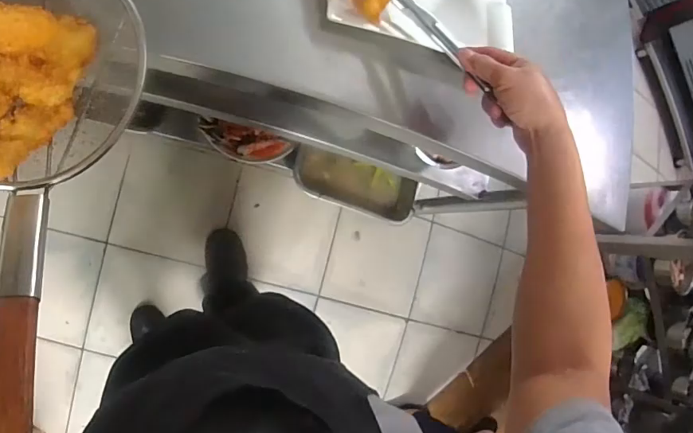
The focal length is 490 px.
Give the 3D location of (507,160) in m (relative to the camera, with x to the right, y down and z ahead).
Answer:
(0.201, -0.070, 0.580)

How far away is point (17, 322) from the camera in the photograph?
0.302 metres

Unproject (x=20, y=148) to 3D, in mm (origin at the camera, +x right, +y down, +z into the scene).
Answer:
(-287, -70, 369)

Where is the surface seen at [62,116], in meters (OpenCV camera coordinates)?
(-0.254, -0.100, 0.392)

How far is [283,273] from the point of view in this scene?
1.335m

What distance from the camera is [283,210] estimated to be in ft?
4.410

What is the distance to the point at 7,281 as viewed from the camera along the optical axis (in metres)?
0.320

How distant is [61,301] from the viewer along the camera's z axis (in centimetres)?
113.9

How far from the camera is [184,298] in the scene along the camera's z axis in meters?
1.249

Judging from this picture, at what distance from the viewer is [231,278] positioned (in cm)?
120.8

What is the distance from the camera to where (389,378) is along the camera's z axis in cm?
145.1

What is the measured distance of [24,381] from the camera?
0.941 feet
